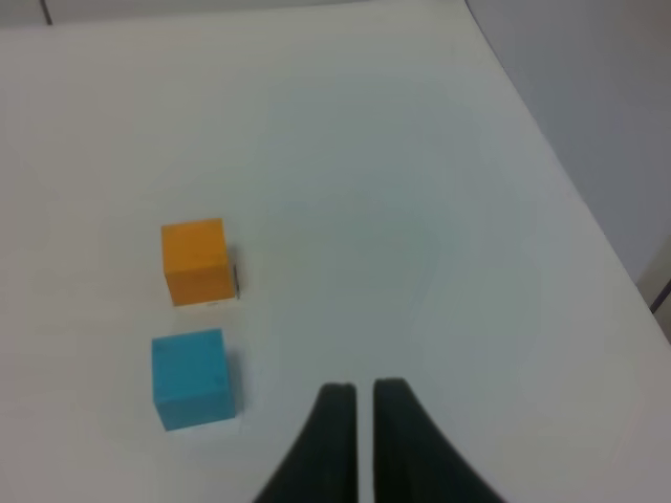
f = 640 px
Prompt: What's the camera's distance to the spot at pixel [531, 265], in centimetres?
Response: 47.3 centimetres.

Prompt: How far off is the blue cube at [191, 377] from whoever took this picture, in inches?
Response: 14.2 inches.

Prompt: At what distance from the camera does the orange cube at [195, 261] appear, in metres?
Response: 0.412 metres.

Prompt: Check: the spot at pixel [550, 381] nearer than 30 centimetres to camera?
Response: Nope.

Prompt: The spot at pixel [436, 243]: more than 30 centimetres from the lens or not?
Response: Yep.

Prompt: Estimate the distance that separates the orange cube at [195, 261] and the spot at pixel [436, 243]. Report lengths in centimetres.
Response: 18.2 centimetres.

